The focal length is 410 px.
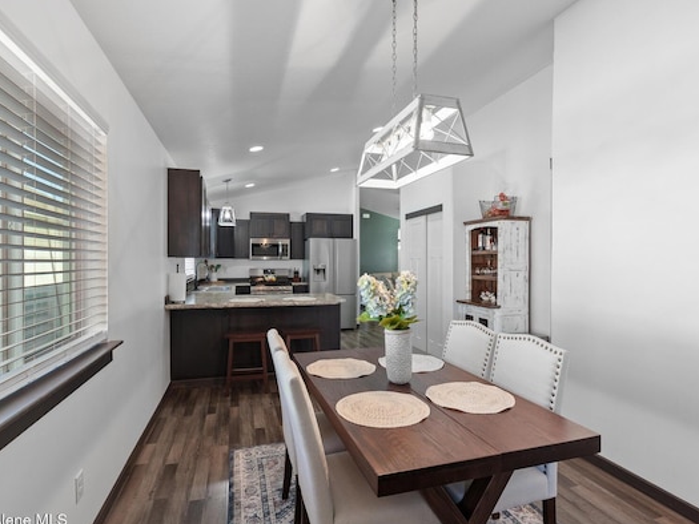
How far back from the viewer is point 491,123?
4306 mm

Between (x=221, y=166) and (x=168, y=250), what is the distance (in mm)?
1860

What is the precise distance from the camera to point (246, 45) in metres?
2.47

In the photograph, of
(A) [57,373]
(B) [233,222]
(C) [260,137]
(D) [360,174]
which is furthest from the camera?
(B) [233,222]

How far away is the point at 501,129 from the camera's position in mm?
4134

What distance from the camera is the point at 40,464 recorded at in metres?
1.48

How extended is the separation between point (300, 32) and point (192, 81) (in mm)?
895

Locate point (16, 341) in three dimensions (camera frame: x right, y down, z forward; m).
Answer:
(-1.15, 0.27, 1.45)

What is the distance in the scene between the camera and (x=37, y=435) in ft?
4.79

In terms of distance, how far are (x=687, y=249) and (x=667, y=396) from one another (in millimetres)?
780

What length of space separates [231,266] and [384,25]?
655 centimetres

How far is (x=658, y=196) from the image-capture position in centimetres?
217

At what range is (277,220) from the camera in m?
8.11

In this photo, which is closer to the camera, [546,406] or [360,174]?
[546,406]

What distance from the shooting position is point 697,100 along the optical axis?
6.51 ft

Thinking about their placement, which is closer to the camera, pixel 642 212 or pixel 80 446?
pixel 80 446

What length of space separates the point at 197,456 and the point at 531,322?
2937 millimetres

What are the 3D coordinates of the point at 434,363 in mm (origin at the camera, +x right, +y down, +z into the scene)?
(486, 578, 2344)

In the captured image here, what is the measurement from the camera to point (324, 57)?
2.76 meters

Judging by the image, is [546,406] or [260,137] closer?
[546,406]

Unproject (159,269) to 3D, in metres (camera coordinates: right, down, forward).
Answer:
(-1.70, 0.06, 3.73)

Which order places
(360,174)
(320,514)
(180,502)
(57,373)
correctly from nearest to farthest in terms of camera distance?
1. (320,514)
2. (57,373)
3. (180,502)
4. (360,174)

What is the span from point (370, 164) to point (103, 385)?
6.53 ft
